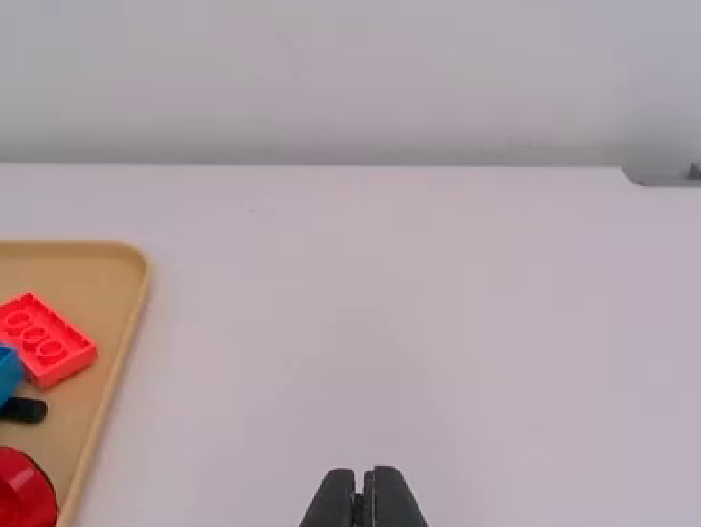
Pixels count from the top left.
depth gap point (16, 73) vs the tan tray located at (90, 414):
7.9 inches
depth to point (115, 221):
19.2 inches
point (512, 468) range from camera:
13.0 inches
